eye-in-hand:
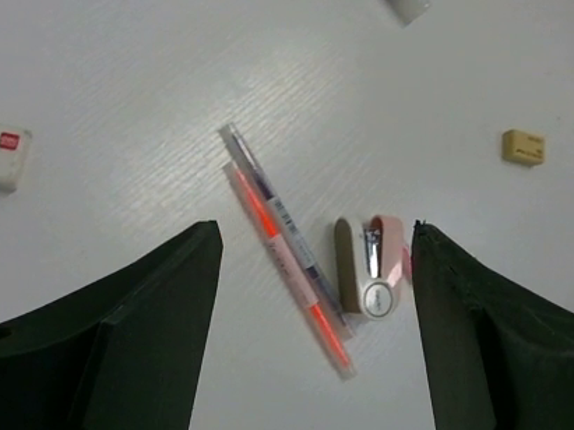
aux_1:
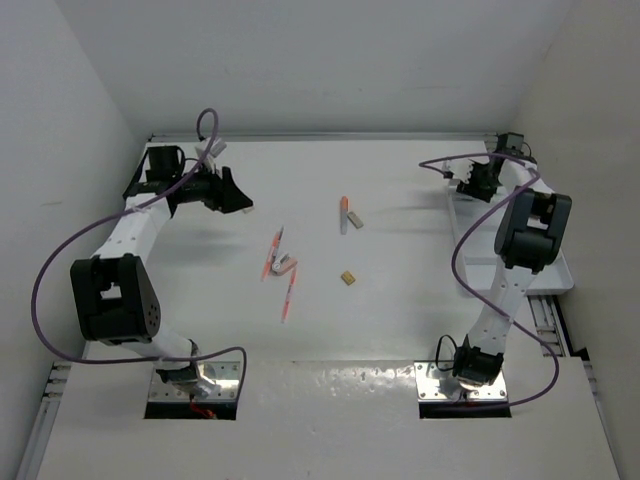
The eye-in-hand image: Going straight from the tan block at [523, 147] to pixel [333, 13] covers 179 mm.
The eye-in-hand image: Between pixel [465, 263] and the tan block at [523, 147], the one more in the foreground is pixel [465, 263].
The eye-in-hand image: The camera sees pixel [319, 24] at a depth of 367 mm.
